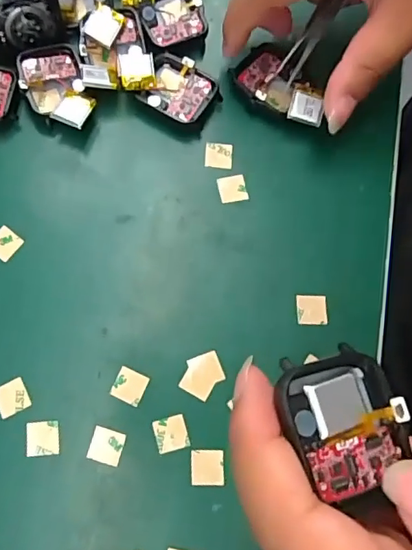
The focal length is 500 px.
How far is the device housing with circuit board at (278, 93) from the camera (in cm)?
28.8
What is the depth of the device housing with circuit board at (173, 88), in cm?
28.9
